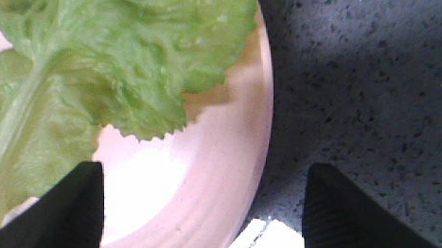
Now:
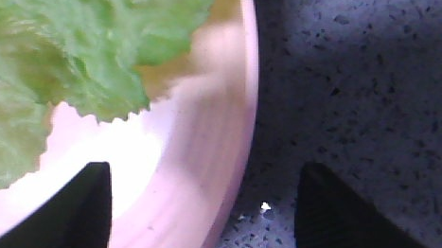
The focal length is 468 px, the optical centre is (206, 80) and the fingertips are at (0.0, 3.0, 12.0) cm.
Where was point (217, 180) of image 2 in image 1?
[236, 188]
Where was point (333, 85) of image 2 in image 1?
[327, 115]
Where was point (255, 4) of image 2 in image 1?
[270, 50]
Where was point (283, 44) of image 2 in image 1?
[288, 83]
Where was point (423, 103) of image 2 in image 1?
[395, 129]
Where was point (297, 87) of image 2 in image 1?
[299, 116]
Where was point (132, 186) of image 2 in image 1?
[162, 196]
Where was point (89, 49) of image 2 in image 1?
[145, 80]
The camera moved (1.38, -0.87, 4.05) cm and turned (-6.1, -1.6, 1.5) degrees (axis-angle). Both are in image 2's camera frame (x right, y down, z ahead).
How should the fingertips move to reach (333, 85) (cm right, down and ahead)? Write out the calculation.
Same point in image 1: (327, 115)
Lens distortion: small
Corrected for the turn = (327, 115) rotated by (6.1, 1.6, -1.5) degrees = (341, 62)
Disparity in y = 62 − 85 = -23 px
Pixels from centre = 62 − 80 = -18 px
Depth = (focal length × move down − pixels from centre × move ahead) ÷ disparity = (468 × (-0.87) − (-18) × 4.05) ÷ (-23) = (-407.16 − (-72.9)) ÷ (-23) = -334.26 ÷ (-23) = 14.5 cm
Right of the camera = (x − centre x) × depth ÷ focal length = (333 − 206) × 14.5 ÷ 468 = 3.9 cm
Down from the camera = (y − centre y) × depth ÷ focal length = (85 − 80) × 14.5 ÷ 468 = 0.2 cm
From the fingertips = (right, down, depth) − fingertips = (3.9, 0.2, 14.5) − (0.0, 3.0, 12.0) = (3.9, -2.8, 2.5) cm
Between the fingers? no
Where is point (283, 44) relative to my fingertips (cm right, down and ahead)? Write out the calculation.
Same point in image 1: (288, 83)
Lens distortion: small
Corrected for the turn = (288, 83) rotated by (6.1, 1.6, -1.5) degrees = (301, 31)
Disparity in x = 301 − 283 = 18 px
Pixels from centre = 301 − 206 = 95 px
Depth = (focal length × move right − pixels from centre × move ahead) ÷ disparity = (468 × 1.38 − 95 × 4.05) ÷ 18 = (645.84 − 384.75) ÷ 18 = 261.09 ÷ 18 = 14.5 cm
Right of the camera = (x − centre x) × depth ÷ focal length = (283 − 206) × 14.5 ÷ 468 = 2.4 cm
Down from the camera = (y − centre y) × depth ÷ focal length = (44 − 80) × 14.5 ÷ 468 = -1.1 cm
From the fingertips = (right, down, depth) − fingertips = (2.4, -1.1, 14.5) − (0.0, 3.0, 12.0) = (2.4, -4.1, 2.5) cm
Between the fingers? no
